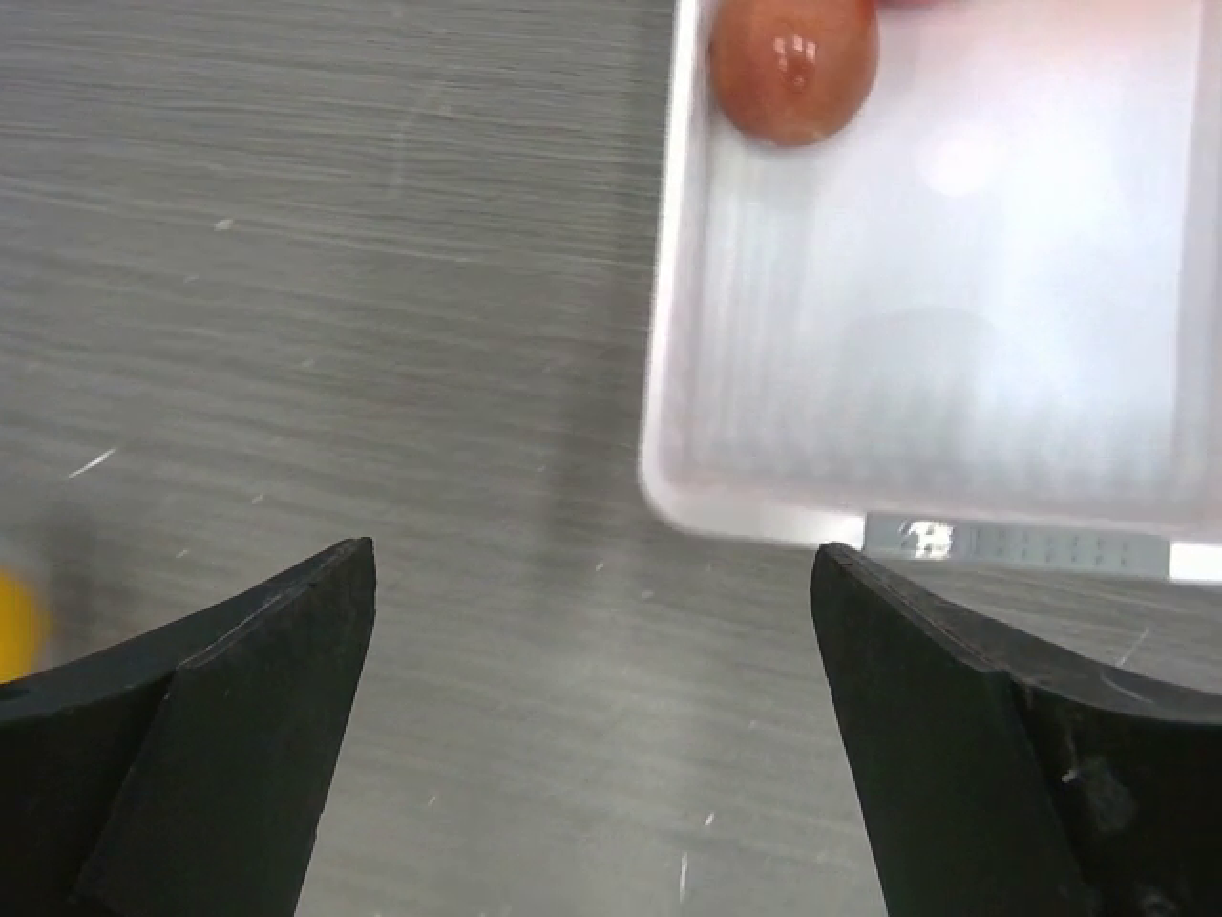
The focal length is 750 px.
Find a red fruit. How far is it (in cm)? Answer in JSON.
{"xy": [791, 62], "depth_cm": 24.7}
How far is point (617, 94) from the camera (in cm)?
30.8
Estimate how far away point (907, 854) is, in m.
0.103
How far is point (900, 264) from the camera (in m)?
0.288
